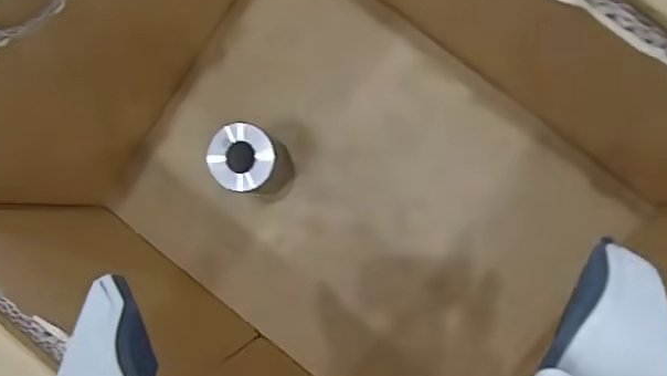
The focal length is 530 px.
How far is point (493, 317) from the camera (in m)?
0.33
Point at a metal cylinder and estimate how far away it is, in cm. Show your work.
Location: (245, 158)
Edges: (227, 189), (268, 136)
Size in pixels = sqrt((268 - 227)**2 + (189 - 136)**2) = 67 px
Actual size ~ 3.8 cm
Depth = focal length * actual size / size in pixels = 530 * 3.8 / 67 = 30.1 cm
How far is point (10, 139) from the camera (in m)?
0.25
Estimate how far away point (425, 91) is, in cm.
32.5
